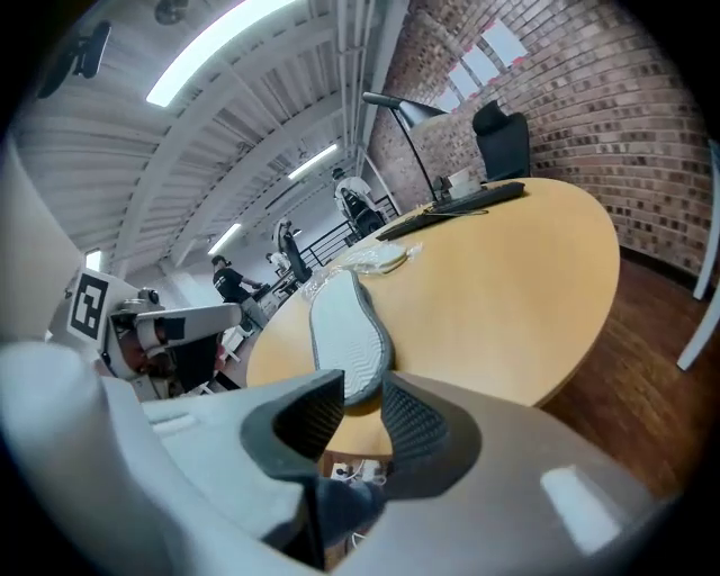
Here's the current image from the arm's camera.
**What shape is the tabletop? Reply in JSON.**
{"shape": "rounded"}

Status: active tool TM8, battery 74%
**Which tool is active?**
The active tool is TM8.

**Is the slipper @ (347, 332) more remote from the camera than pixel (264, 356)? Write 1 for yes and 0 for no.**
0

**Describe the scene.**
A gripper with dark textured fingertips faces a light wooden table holding a shoe-shaped item with a pale sole, clear plastic wrapping, a black keyboard, a lamp and a white cup. A brick wall with papers on it and a dark chair are behind the table. Several people stand in the background under a white ceiling with long lights.

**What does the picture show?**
A wide-angle view from a gripper reaching toward a shoe-shaped item with a pale sole on a wooden table in a brick-walled workspace.

**Measure the slipper @ (347, 332) to pixel (452, 138), straight line.**
2.36 m

